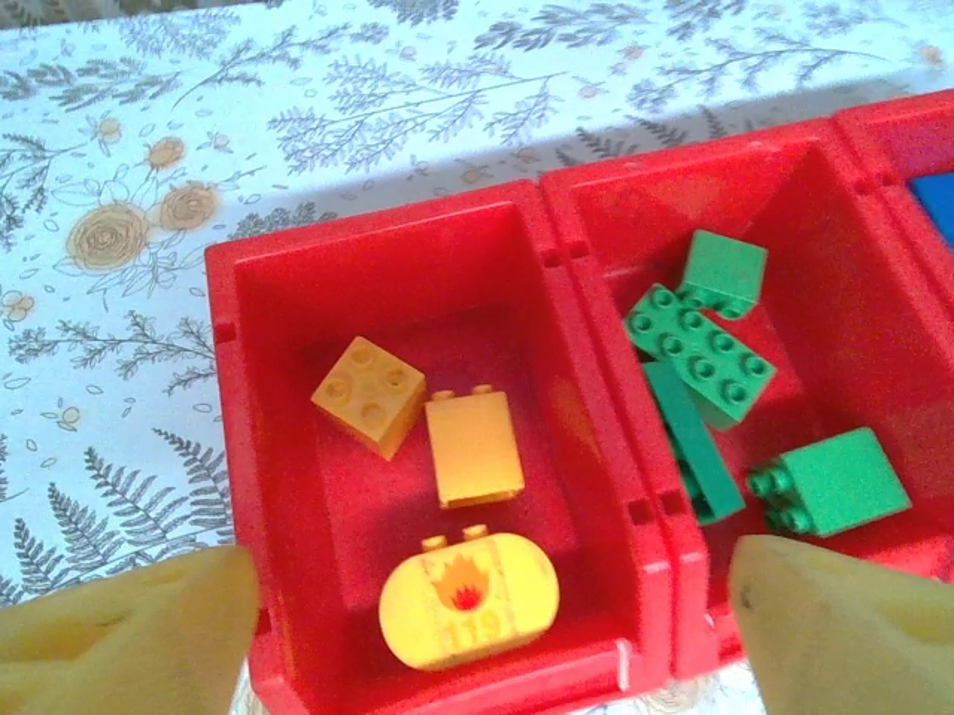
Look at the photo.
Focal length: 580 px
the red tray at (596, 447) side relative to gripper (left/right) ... right
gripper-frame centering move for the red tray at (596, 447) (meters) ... 0.03 right, 0.03 down
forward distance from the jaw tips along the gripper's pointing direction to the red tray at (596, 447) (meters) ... 0.08
